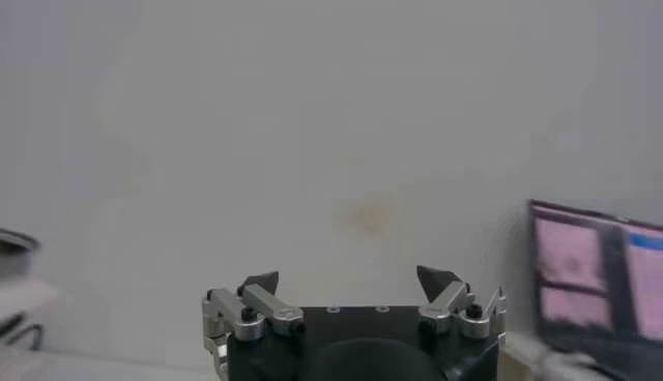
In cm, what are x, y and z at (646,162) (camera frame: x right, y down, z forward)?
(70.5, -7.9, 76.1)

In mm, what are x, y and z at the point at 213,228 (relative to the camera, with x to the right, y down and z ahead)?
(-218, 57, 618)

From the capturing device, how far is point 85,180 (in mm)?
603

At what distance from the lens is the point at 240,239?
0.622 metres

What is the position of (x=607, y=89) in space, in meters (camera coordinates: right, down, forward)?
(0.610, -0.240, 0.754)

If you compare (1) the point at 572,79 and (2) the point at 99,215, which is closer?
(2) the point at 99,215

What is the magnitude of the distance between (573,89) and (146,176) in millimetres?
897

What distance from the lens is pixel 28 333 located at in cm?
55.8

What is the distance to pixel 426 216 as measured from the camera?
2.220 feet

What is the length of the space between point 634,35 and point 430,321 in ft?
3.221

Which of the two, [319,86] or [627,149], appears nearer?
[319,86]

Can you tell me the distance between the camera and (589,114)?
74.5 centimetres

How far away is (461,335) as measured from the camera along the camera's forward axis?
15.0 centimetres

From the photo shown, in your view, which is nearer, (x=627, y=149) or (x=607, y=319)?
(x=607, y=319)

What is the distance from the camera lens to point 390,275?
2.158ft

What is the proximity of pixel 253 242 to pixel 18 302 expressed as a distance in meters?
0.367

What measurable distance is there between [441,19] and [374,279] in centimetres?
54.6

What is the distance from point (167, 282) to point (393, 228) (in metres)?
0.424

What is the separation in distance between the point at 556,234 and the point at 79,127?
921 mm

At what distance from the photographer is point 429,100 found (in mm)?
692

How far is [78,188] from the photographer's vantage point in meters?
0.600
